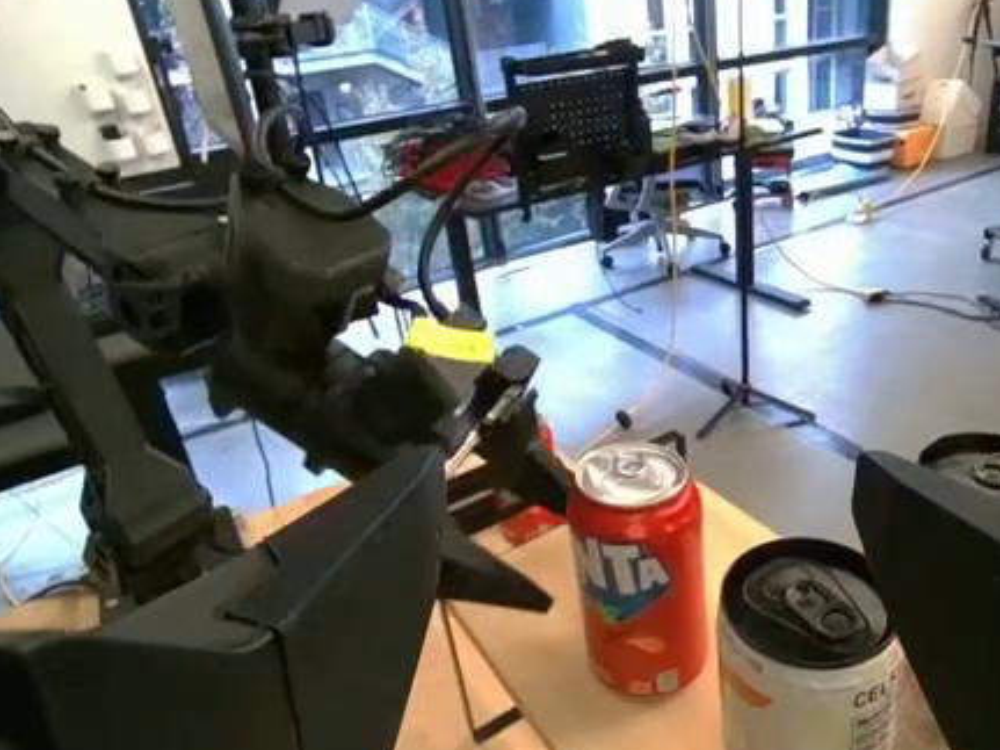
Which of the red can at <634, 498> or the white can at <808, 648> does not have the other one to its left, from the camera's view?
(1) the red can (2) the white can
(1)
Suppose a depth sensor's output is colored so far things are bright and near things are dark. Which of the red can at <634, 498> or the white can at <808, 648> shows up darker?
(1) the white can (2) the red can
(1)
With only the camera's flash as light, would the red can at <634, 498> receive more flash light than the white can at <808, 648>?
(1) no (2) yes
(1)
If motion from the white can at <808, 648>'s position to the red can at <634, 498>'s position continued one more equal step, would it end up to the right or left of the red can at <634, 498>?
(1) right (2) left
(2)
